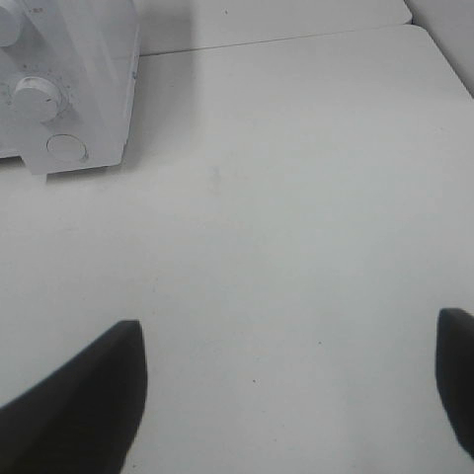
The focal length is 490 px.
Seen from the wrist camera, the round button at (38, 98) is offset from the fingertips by 209 mm left.
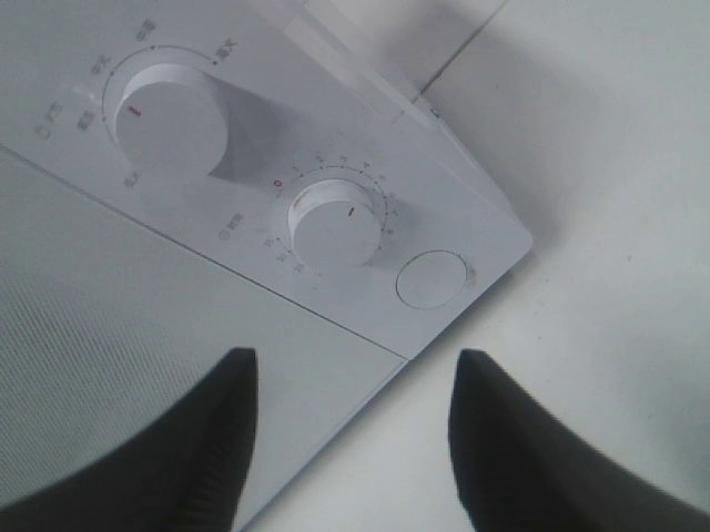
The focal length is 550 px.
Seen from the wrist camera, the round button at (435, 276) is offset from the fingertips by 36 mm right.
